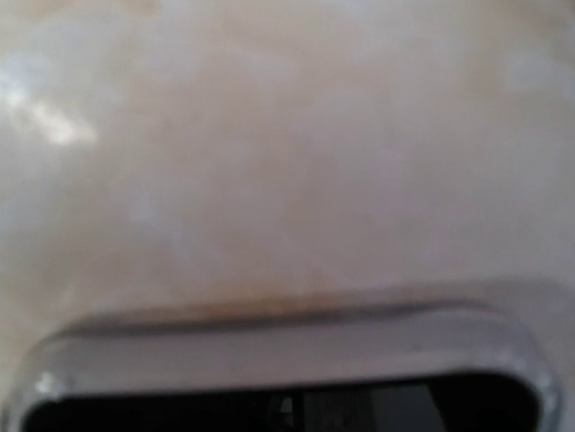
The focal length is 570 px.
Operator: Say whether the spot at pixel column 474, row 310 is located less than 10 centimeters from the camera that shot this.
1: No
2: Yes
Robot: 2
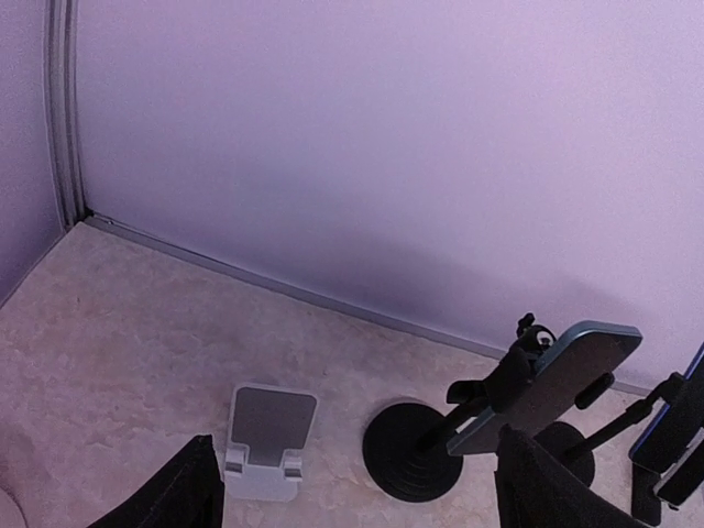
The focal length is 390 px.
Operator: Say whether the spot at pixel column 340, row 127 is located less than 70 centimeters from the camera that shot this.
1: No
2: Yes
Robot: 2
